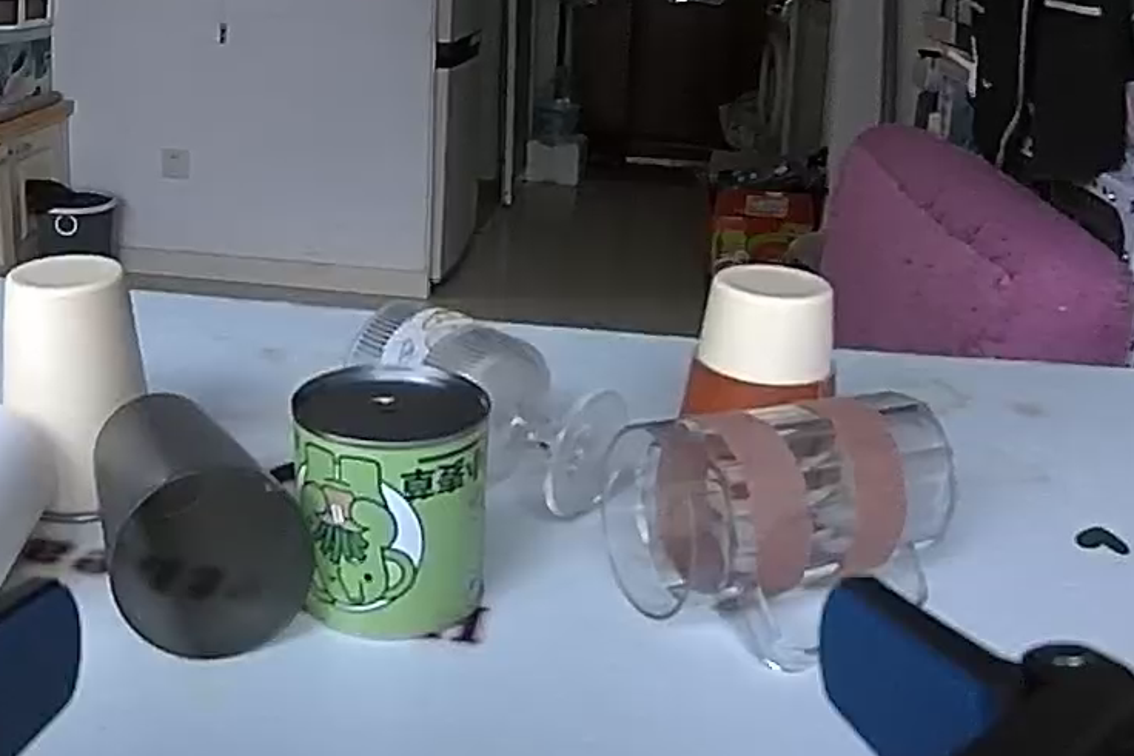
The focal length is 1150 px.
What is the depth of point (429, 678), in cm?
38.6
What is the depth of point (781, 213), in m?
2.875
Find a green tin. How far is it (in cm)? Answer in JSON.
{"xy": [387, 441], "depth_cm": 38.5}
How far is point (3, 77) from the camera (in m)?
2.889
